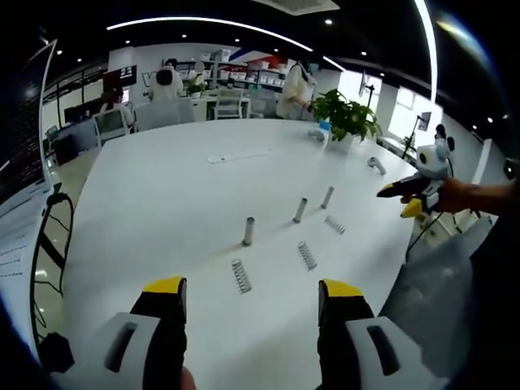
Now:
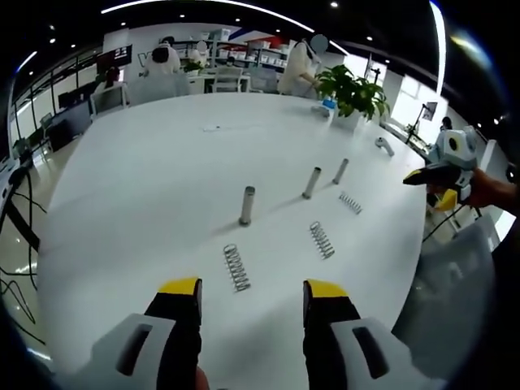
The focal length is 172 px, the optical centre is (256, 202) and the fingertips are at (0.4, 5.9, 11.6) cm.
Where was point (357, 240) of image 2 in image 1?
[338, 255]
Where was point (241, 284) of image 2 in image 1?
[245, 287]
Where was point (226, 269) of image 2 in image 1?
[233, 277]
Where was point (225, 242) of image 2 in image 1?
[232, 257]
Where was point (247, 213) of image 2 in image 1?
[249, 236]
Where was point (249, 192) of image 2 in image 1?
[250, 221]
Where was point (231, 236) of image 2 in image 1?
[235, 254]
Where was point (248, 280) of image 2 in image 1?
[251, 284]
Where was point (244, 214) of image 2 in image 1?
[247, 237]
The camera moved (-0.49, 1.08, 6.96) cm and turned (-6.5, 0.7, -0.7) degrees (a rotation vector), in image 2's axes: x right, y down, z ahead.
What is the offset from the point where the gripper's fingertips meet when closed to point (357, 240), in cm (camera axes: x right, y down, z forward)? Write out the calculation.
In image 1: (338, 255)
Lens distortion: too large to triangulate
Depth by eye ≈ 23.4 cm
Right of the camera ≈ 16.2 cm
Down from the camera ≈ 6.0 cm
From the fingertips = (right, down, depth) − fingertips = (16.2, 6.0, 23.4) − (0.4, 5.9, 11.6) = (15.8, 0.1, 11.8) cm
If I closed now, would that point be between the fingertips? no
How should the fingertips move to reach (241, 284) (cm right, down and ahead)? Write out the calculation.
In image 1: (245, 287)
Lens distortion: too large to triangulate
Depth by eye ≈ 16.8 cm
Right of the camera ≈ -1.5 cm
Down from the camera ≈ 8.8 cm
From the fingertips = (right, down, depth) − fingertips = (-1.5, 8.8, 16.8) − (0.4, 5.9, 11.6) = (-1.9, 2.9, 5.2) cm
If I closed now, would that point be between the fingertips? no
